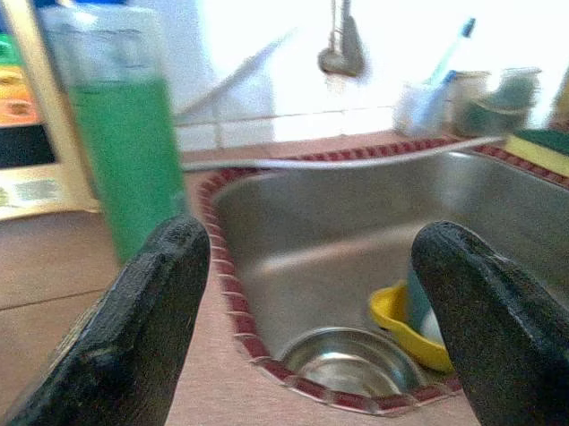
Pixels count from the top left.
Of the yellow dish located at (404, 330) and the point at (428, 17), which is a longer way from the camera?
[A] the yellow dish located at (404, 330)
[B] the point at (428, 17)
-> B
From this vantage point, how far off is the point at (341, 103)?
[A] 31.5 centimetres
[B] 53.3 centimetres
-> B
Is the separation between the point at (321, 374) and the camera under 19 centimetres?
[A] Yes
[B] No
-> B
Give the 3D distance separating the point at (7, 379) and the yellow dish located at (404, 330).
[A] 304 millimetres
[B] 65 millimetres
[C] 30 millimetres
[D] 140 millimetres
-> A
